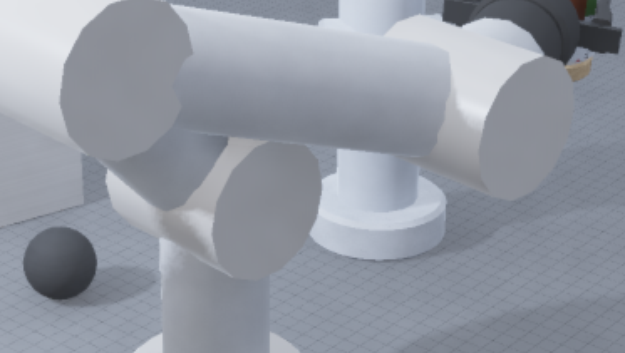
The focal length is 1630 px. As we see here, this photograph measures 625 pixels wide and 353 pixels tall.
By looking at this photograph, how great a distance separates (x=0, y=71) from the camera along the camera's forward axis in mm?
907

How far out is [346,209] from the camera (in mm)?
1335

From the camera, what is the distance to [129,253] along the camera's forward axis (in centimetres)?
133.5

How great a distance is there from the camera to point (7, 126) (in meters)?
1.339

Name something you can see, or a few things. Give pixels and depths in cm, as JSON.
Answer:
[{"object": "ball", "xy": [59, 263], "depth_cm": 123.0}]

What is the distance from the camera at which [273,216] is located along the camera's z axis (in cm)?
102.8

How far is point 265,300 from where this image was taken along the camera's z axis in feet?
3.537

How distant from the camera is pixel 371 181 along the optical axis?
132.1 cm

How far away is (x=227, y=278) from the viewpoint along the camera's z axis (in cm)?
104.5
